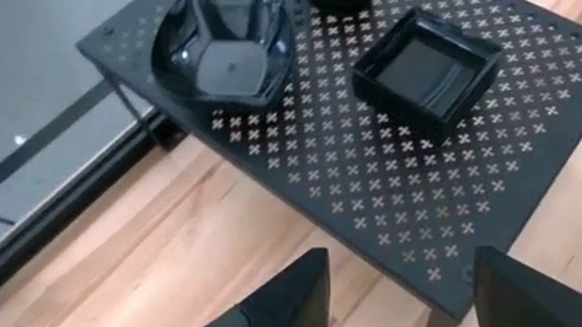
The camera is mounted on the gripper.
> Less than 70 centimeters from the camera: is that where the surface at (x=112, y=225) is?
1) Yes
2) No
1
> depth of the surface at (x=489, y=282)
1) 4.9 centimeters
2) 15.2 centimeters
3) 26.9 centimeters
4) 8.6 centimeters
4
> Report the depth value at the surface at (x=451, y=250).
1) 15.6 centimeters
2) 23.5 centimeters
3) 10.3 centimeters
2
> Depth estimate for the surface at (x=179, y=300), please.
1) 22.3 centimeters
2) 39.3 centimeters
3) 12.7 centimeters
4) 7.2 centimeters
2
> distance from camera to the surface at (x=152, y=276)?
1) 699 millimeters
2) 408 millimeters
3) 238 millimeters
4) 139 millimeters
2
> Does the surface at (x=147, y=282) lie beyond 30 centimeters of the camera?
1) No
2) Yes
2
